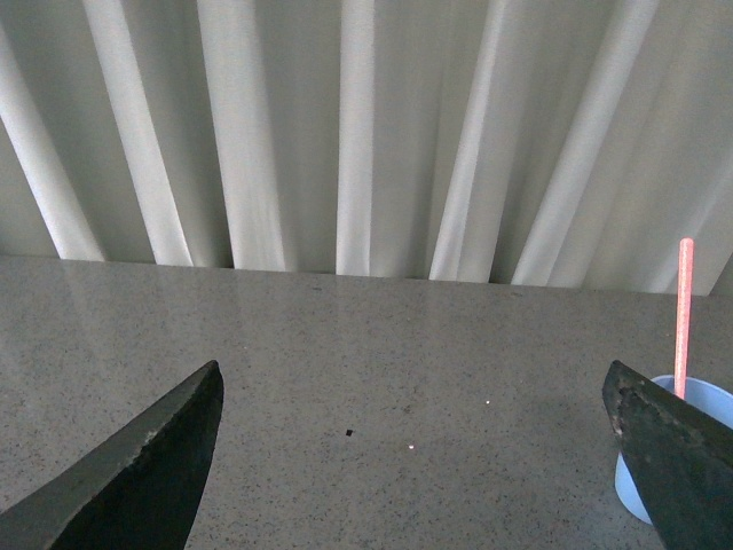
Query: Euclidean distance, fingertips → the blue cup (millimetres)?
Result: About 353 millimetres straight-line.
